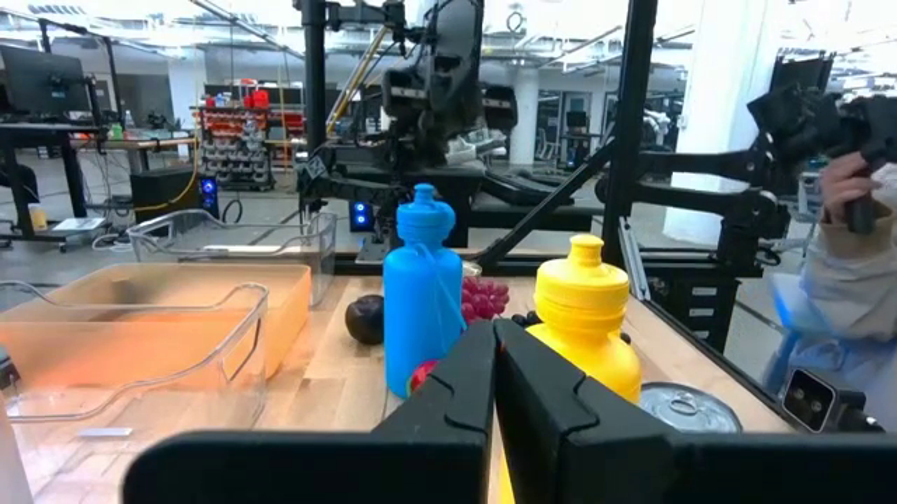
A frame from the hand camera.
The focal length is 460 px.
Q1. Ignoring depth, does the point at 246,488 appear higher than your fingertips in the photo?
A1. No.

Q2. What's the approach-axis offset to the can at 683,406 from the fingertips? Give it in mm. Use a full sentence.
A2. Moving straight along its axis, the tool tip reaches the level of the can at 683,406 after 216 mm.

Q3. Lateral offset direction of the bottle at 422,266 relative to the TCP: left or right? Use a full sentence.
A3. The bottle at 422,266 is positioned to the gripper's left.

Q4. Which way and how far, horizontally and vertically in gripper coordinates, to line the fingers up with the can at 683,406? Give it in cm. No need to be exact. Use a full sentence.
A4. Aligning the claw with the can at 683,406 in the tool frame takes 18 cm to the right and 19 cm down.

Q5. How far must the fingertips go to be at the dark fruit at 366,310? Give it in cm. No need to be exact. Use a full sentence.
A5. The straight-line distance between the gripper tips and the dark fruit at 366,310 is 43 cm.

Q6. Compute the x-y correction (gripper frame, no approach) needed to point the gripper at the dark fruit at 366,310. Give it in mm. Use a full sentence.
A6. Aligning the claw with the dark fruit at 366,310 in the end effector's frame takes 110 mm to the left and 182 mm down.

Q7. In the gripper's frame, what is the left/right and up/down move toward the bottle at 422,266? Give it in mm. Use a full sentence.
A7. To center the bottle at 422,266 on the tool axis, the gripper moves 36 mm to the left and 85 mm down.

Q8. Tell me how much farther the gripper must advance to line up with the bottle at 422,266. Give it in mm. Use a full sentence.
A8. Along the tool axis, the bottle at 422,266 sits beyond the tool tip by 262 mm.

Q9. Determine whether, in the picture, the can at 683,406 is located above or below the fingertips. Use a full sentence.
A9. The can at 683,406 appears below the fingertips in the picture.

